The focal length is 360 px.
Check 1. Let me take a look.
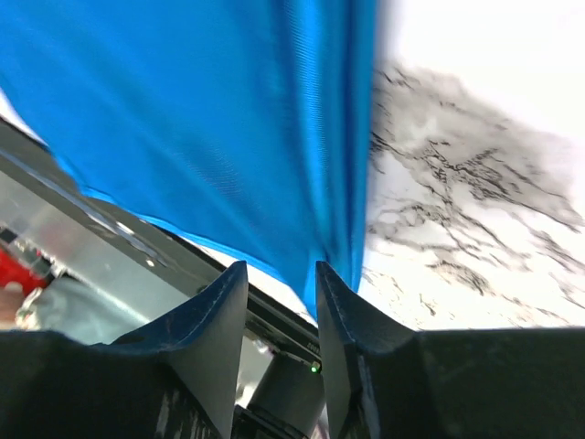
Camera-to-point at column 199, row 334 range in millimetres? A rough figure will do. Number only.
77
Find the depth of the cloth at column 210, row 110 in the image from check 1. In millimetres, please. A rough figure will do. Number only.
144
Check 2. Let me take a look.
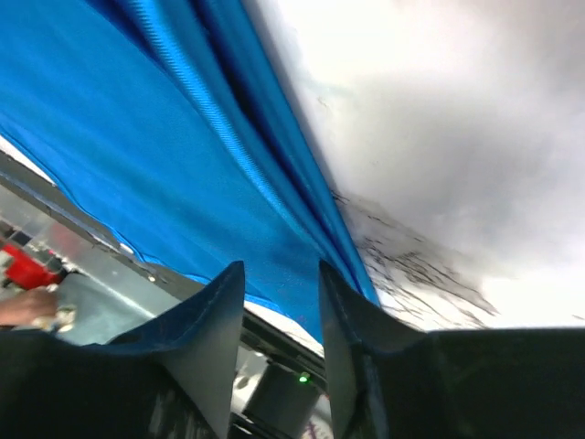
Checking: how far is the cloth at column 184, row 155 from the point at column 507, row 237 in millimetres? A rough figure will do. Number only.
113
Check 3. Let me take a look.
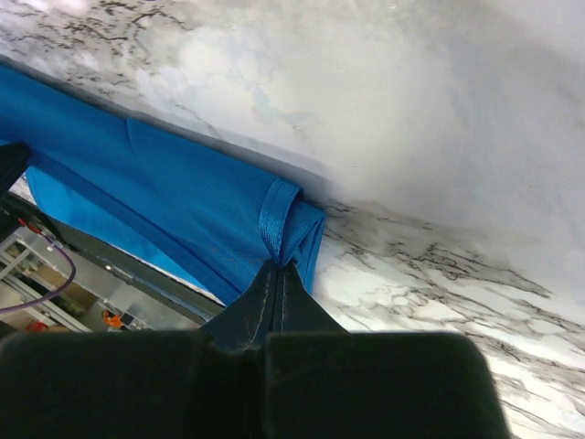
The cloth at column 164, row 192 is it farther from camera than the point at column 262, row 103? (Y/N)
Y
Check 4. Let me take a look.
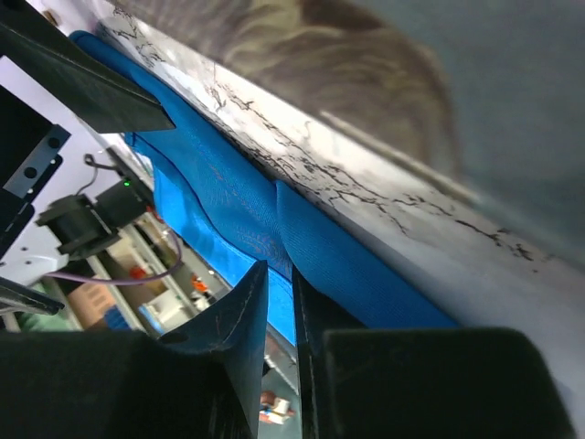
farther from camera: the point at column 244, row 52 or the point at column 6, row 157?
point at column 6, row 157
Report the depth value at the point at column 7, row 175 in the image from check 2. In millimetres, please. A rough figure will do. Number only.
359
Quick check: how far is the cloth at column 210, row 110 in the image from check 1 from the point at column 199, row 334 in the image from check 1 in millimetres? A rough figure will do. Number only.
97
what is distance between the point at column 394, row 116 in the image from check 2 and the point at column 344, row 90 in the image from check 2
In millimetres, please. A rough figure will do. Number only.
13
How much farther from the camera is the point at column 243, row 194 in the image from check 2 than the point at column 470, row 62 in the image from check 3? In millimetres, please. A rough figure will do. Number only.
66
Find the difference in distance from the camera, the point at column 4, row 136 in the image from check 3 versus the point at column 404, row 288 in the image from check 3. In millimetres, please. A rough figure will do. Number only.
70
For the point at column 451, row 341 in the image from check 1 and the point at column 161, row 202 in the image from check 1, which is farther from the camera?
point at column 161, row 202 in the image from check 1
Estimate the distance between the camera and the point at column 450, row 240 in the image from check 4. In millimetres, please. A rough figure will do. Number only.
69
